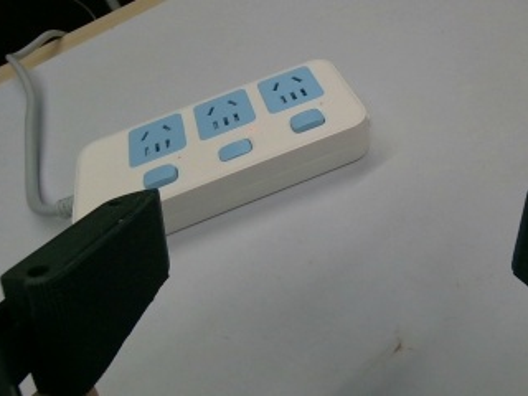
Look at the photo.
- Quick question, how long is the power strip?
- around 16.4 centimetres
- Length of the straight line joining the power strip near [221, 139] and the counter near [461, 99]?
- around 15.0 centimetres
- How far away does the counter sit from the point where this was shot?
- around 22.6 centimetres
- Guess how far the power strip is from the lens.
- around 19.8 centimetres
